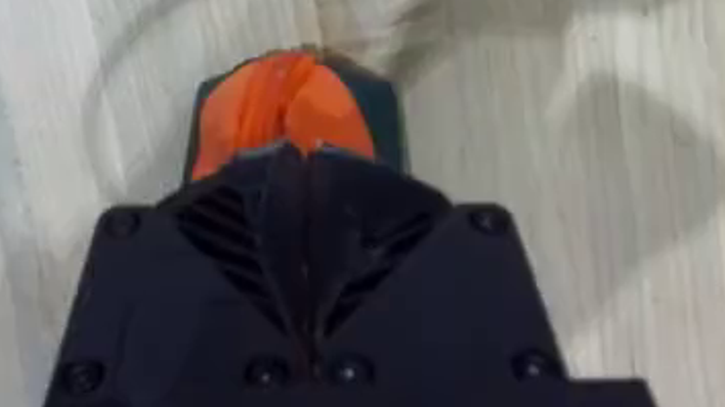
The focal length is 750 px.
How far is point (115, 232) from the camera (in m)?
0.160
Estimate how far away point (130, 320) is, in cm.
13.8
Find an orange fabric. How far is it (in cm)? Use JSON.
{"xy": [283, 101], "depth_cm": 21.4}
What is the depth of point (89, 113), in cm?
31.0
